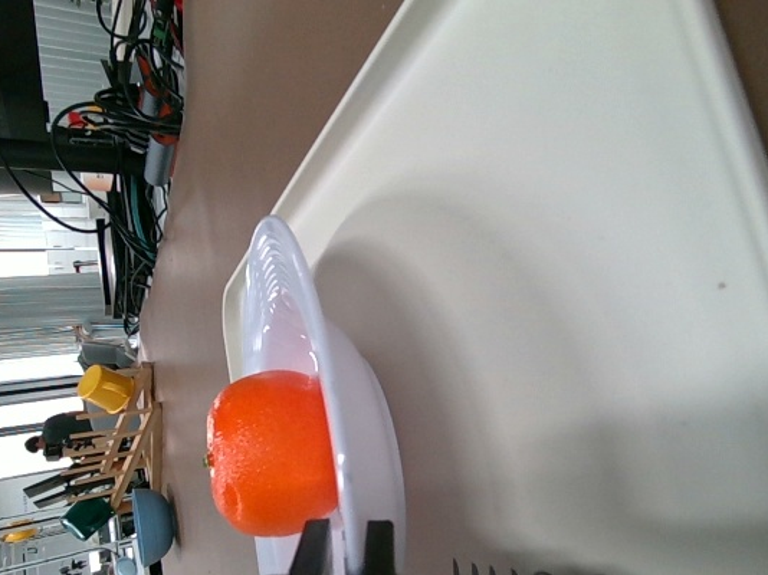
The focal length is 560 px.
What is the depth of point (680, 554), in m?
0.123
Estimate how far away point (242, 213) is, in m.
0.414
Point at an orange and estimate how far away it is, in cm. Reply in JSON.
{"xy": [271, 456], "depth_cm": 20.9}
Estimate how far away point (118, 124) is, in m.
0.643
